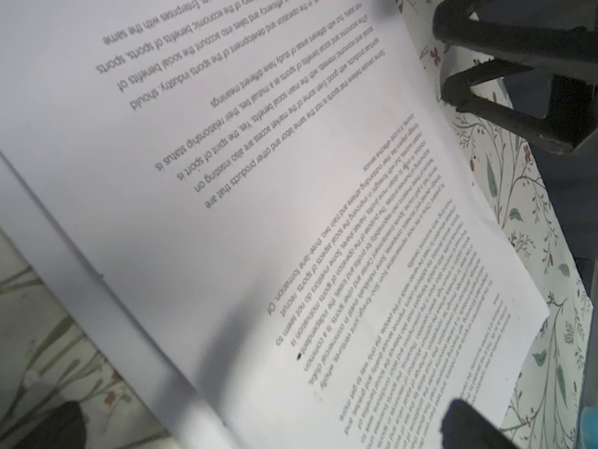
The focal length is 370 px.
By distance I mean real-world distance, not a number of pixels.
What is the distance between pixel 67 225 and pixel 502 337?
0.268 meters

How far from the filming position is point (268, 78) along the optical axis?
150 mm

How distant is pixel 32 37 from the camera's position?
0.307 ft

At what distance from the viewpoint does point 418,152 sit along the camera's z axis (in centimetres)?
22.0

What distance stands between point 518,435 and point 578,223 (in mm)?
281

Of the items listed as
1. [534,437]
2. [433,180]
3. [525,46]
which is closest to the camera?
[525,46]

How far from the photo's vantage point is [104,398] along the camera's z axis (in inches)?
3.85

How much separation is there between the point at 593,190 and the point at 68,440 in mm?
499

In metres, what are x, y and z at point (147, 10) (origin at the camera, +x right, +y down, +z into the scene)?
(-0.052, -0.068, 0.117)

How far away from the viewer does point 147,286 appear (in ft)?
0.356

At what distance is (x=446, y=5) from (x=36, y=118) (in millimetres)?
172

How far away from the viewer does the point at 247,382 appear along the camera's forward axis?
0.129 m

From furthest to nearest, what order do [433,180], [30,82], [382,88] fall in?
1. [433,180]
2. [382,88]
3. [30,82]

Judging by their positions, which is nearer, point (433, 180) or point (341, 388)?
point (341, 388)

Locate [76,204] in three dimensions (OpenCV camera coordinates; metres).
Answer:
(-0.063, -0.005, 0.097)

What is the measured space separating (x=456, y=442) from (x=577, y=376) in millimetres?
352

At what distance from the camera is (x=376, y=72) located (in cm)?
20.2

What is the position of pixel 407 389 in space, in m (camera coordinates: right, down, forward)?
(0.051, 0.075, 0.187)

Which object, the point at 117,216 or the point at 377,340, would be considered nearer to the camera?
the point at 117,216

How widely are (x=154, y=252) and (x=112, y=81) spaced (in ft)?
0.168

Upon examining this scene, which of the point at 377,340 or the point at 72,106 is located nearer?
the point at 72,106

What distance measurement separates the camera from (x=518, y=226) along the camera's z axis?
315 mm

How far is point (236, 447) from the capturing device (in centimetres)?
12.3
